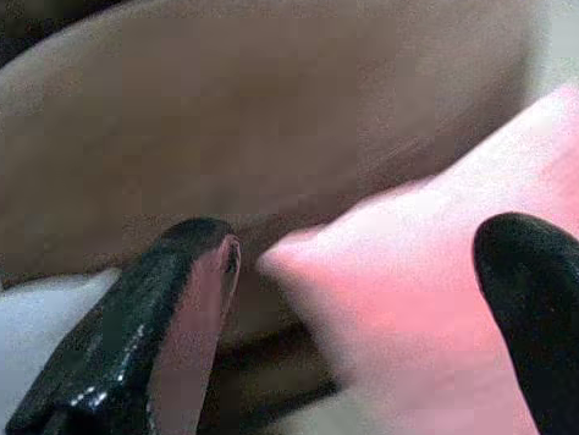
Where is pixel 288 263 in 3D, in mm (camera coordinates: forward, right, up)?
(358, 0, -32)

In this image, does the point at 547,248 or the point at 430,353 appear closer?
the point at 547,248

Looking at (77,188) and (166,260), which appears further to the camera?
(77,188)

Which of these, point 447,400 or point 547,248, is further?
point 447,400

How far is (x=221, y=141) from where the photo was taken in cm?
39.1

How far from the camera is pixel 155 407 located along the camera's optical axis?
2.59 inches

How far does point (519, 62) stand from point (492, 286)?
1.450 ft

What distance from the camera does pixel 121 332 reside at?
66mm

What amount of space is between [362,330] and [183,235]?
28.2cm

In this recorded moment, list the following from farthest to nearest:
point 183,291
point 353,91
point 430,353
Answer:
point 353,91
point 430,353
point 183,291

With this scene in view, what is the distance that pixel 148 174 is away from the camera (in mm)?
387

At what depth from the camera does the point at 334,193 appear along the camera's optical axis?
0.39 metres

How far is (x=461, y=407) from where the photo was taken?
0.36 m

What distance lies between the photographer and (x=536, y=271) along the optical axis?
77mm

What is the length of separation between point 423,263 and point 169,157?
0.680 feet

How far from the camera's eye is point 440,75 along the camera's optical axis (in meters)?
0.41

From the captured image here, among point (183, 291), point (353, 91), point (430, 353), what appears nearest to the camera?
point (183, 291)

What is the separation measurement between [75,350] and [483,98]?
1.403ft

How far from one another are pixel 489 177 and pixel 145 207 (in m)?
0.26

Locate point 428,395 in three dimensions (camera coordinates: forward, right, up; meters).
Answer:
(0.358, 0.099, -0.127)

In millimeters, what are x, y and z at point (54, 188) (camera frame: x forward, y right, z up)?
(396, -182, 23)

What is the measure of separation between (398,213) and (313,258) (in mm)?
73

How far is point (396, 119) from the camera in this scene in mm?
394
